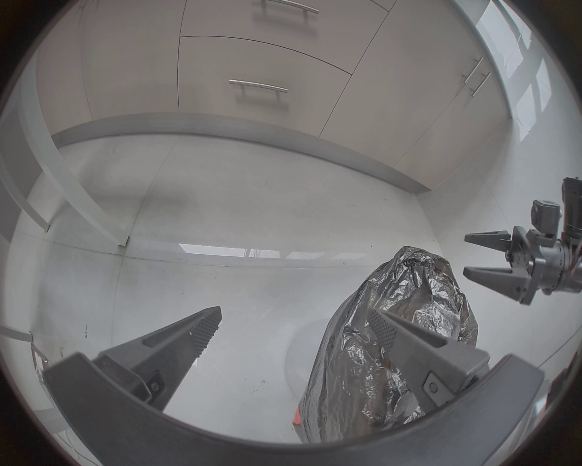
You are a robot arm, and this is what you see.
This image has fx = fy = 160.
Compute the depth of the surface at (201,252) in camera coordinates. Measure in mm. That's 302 mm.
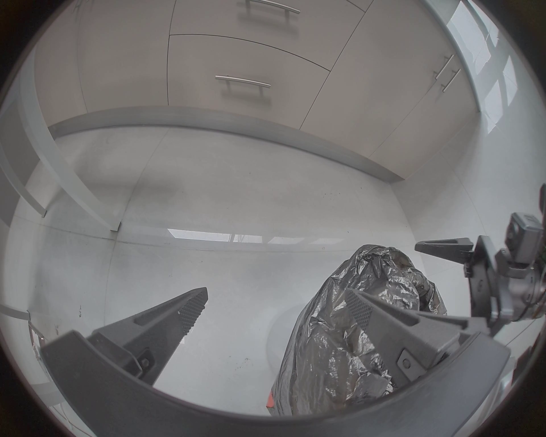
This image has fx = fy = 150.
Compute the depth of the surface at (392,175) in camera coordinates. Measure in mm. That's 741 mm.
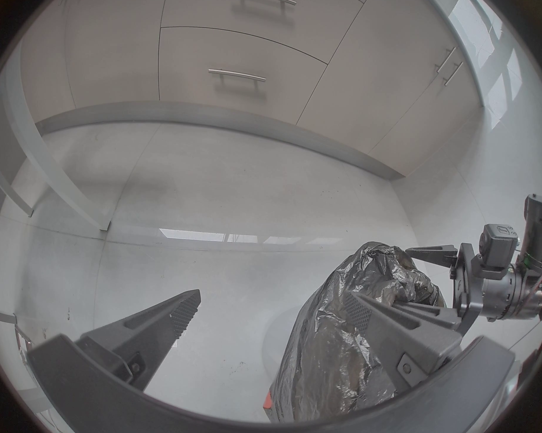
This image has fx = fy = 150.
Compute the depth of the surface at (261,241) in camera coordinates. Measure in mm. That's 358 mm.
